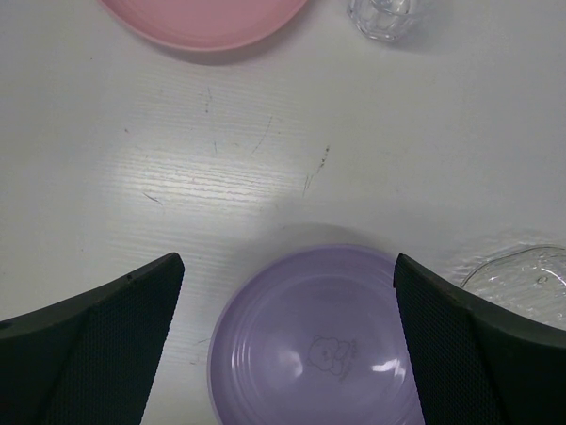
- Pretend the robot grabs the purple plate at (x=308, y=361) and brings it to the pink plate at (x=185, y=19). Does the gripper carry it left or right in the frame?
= left
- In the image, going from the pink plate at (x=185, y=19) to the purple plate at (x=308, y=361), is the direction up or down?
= down
